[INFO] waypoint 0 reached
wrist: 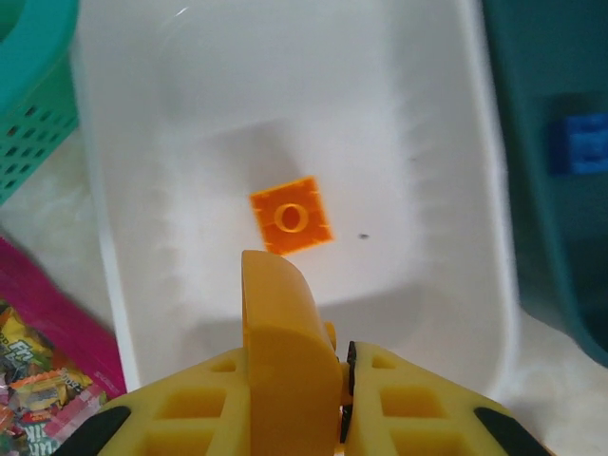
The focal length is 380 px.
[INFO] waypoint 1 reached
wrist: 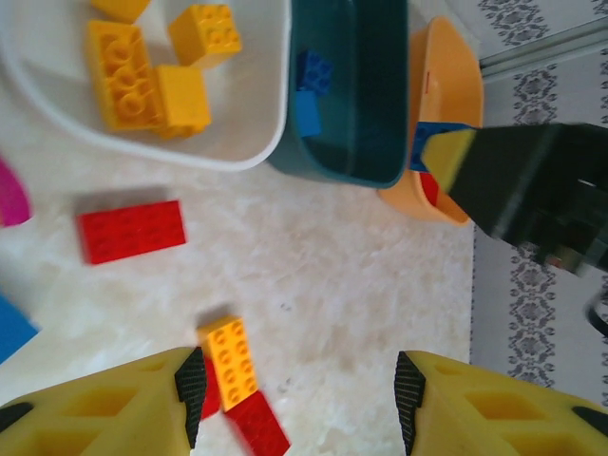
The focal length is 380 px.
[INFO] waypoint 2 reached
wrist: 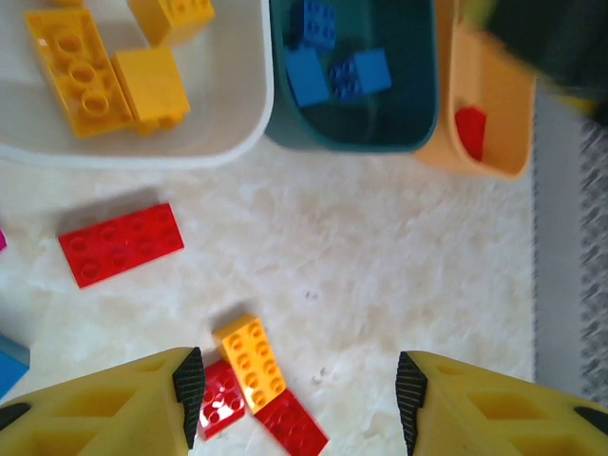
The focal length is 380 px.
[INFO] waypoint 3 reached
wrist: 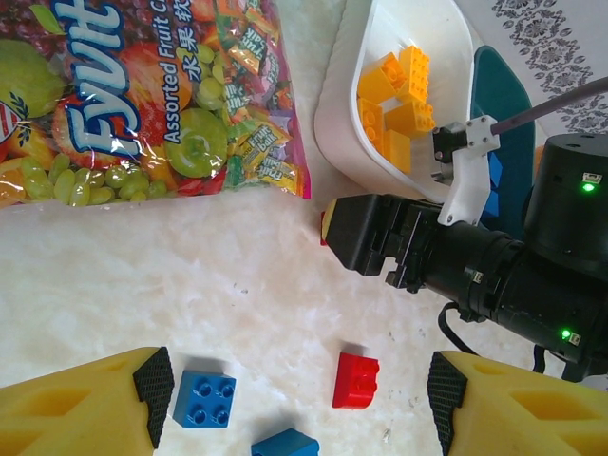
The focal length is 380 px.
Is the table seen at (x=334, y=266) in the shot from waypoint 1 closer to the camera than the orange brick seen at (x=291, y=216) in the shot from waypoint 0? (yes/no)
no
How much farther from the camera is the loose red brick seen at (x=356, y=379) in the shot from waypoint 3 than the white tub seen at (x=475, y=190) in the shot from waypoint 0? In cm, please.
16.4
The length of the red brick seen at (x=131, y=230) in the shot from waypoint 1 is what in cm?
6.4
